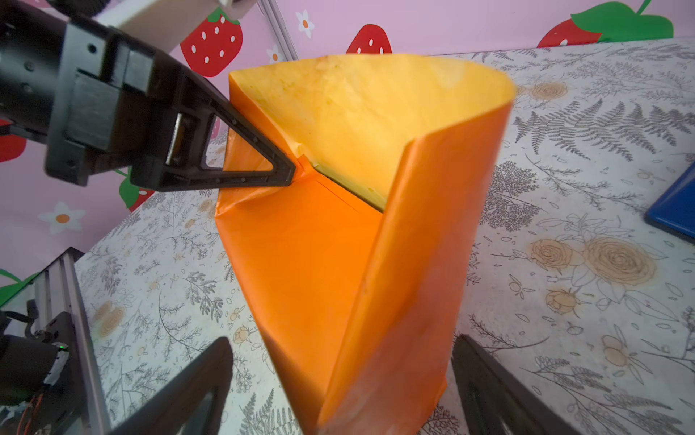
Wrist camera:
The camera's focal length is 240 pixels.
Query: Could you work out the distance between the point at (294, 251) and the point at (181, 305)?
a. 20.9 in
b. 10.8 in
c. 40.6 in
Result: b. 10.8 in
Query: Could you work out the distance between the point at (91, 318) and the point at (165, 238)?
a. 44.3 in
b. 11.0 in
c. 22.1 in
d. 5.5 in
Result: d. 5.5 in
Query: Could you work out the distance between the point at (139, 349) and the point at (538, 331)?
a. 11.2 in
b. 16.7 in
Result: b. 16.7 in
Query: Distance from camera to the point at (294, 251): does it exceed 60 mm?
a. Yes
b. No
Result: a. Yes
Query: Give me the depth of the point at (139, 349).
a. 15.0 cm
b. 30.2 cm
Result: b. 30.2 cm
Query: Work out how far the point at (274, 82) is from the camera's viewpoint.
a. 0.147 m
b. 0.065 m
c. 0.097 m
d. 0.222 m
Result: a. 0.147 m
